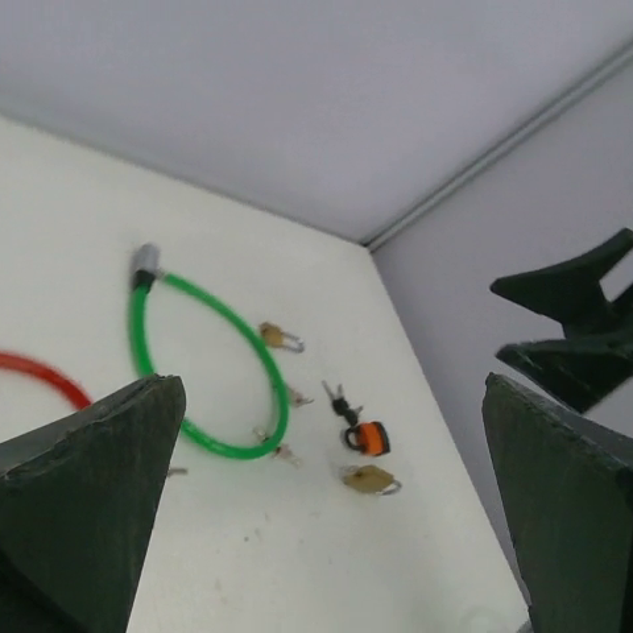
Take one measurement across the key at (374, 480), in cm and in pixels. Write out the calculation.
True span ~ 7.1 cm
Edge pixels: (343, 476), (399, 484)
Span in pixels = sqrt((399 - 343)**2 + (484 - 476)**2) = 57 px
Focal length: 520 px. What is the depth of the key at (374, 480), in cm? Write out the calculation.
Distance from the camera = focal length * true span / span in pixels = 520 * 7.1 / 57 = 64.8 cm
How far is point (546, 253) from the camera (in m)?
0.88
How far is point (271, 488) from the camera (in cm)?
54.3
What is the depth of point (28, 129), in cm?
55.1
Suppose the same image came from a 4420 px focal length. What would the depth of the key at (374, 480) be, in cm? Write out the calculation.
Distance from the camera = focal length * true span / span in pixels = 4420 * 7.1 / 57 = 550.6 cm
